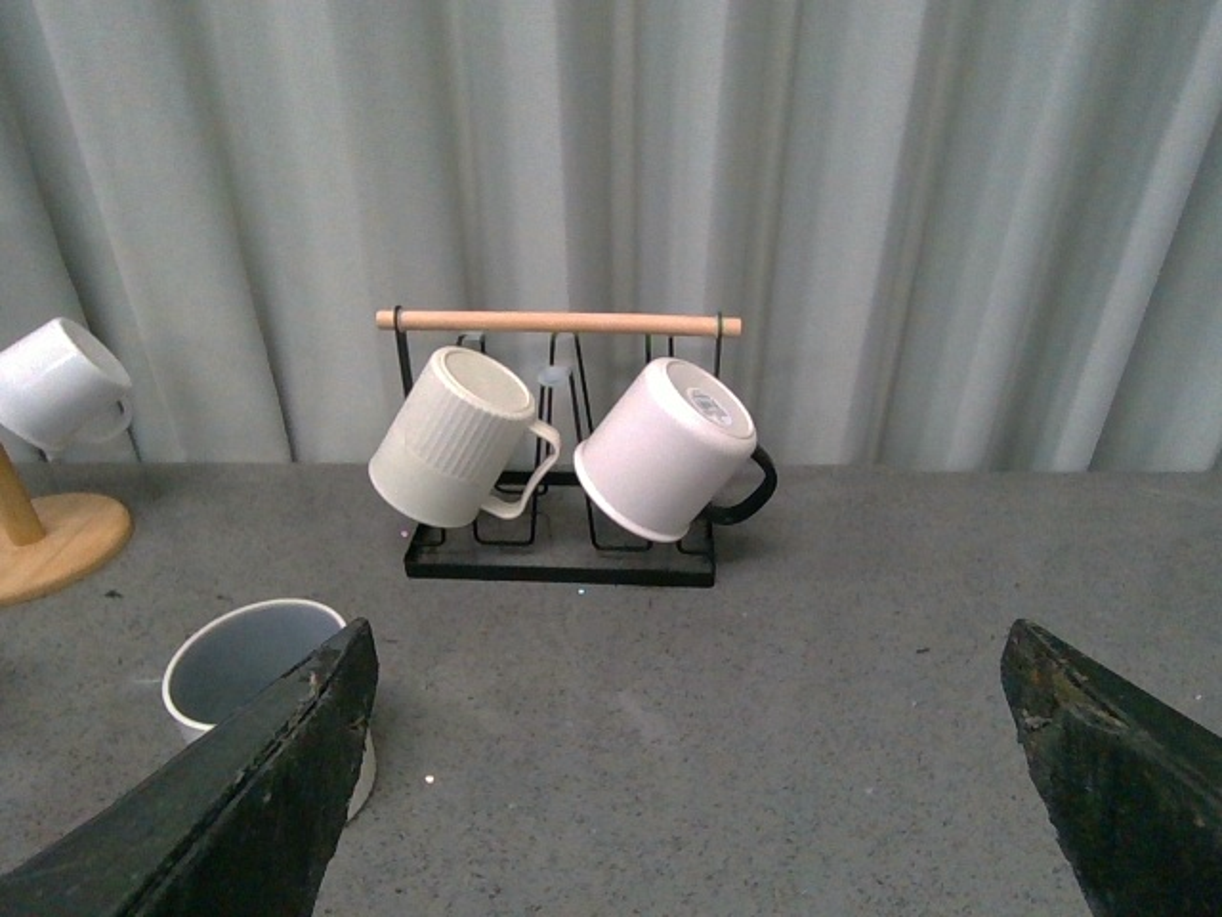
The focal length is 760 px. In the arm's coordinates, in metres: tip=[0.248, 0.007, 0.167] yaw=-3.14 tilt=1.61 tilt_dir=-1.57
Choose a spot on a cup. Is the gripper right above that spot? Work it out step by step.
Cup: at (464, 419)
Going straight down, the gripper lands: below the picture
Gap right in the picture ≈ -0.103 m
Gap up in the picture ≈ 0.350 m
Picture right, in the arm's axes = (cos(yaw), sin(yaw)) = (cos(-3.14), sin(-3.14)) = (-1.000, -0.002)
Picture up, in the arm's axes = (-sin(yaw), cos(yaw)) = (0.002, -1.000)
Move = gap right × picture right + gap up × picture up = -0.103 × (-1.000, -0.002) + 0.350 × (0.002, -1.000) = (0.104, -0.350) m
Goal = tip + move = (0.248, 0.007) + (0.104, -0.350) = (0.352, -0.343) m
Distance to move = √(0.104² + (-0.350)²) = 0.365 m
Lined up (within 0.02 m)? 0.365 ≥ 0.02, so no
